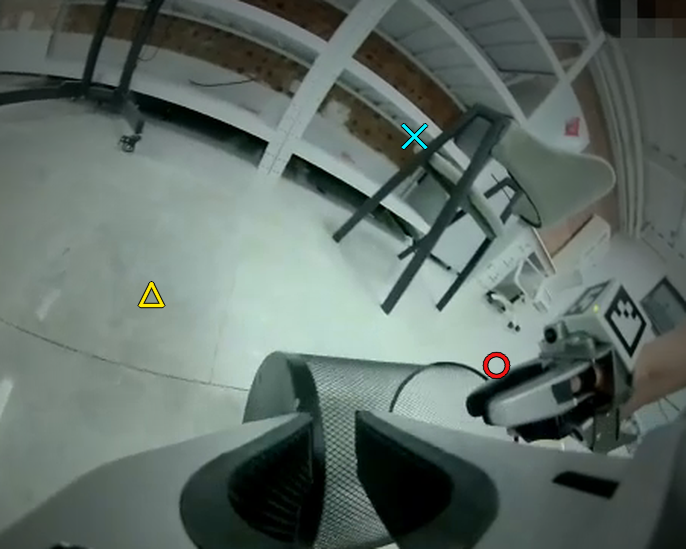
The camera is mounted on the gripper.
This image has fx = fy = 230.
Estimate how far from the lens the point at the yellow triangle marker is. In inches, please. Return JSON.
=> {"result_in": 12.0}
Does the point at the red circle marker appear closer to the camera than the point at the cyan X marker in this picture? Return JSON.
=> {"result": true}
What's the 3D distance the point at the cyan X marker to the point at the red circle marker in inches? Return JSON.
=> {"result_in": 59.6}
